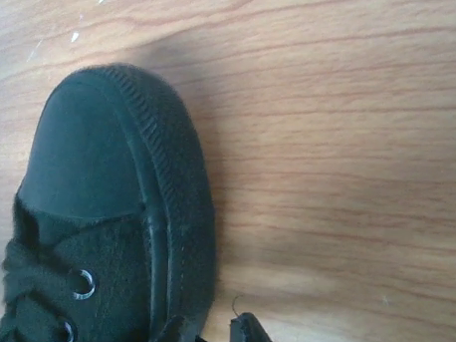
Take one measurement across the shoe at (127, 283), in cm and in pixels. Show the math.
Physical size ≈ 7.4 cm
Edges: (9, 243), (207, 311)
Apparent size = √((207 − 9)² + (311 − 243)²) = 209 px
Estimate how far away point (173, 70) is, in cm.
15.7
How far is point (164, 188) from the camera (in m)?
0.112
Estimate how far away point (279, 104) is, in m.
0.130
